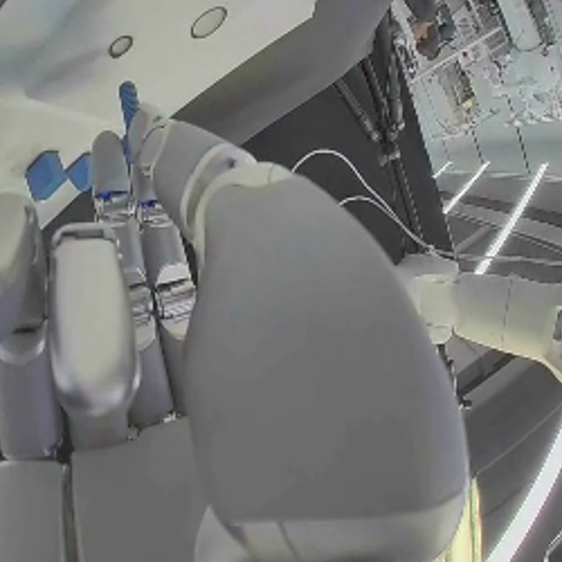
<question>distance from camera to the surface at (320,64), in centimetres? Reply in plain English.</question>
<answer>The distance between the lens and the surface at (320,64) is 39.0 centimetres.</answer>
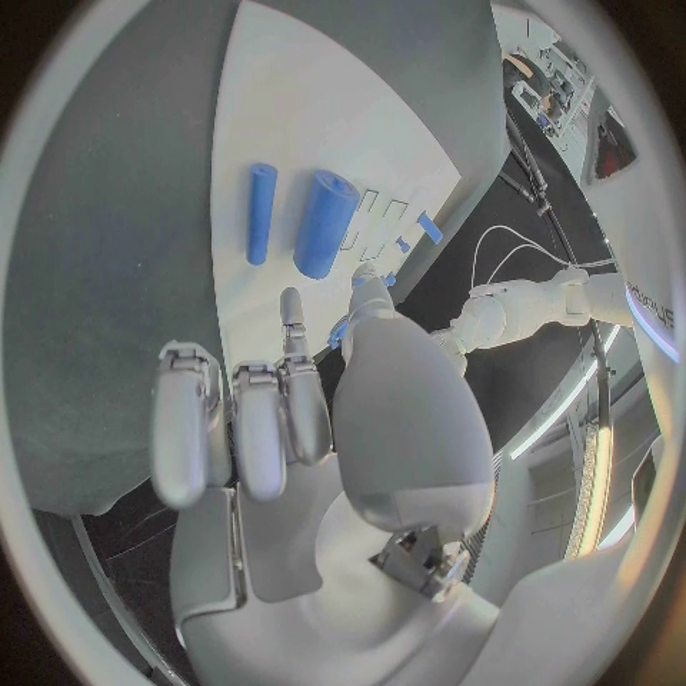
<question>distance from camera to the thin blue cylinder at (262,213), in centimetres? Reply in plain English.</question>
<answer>The distance between the lens and the thin blue cylinder at (262,213) is 9.0 centimetres.</answer>
